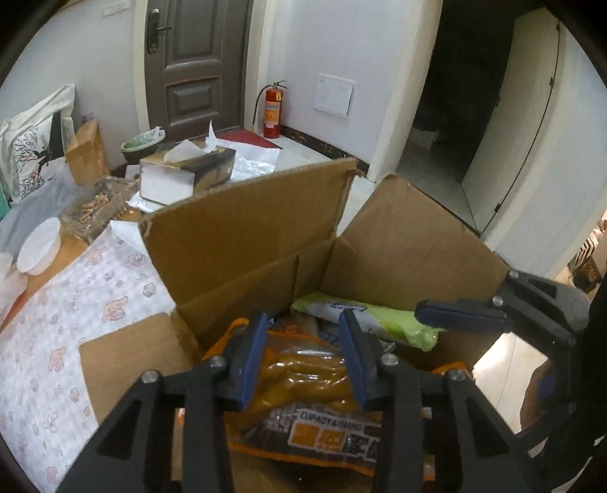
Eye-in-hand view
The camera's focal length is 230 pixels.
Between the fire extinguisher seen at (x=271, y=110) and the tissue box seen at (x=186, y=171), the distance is 173.0 cm.
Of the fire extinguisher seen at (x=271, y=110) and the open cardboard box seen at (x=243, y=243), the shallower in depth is the open cardboard box.
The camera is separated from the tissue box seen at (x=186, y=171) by 25.6 cm.
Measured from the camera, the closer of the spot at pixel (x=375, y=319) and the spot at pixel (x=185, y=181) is the spot at pixel (x=375, y=319).
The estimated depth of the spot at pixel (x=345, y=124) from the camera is 141.0 cm.
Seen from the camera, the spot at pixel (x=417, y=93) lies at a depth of 110.5 cm.
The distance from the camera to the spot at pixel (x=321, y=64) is 121.4 cm.
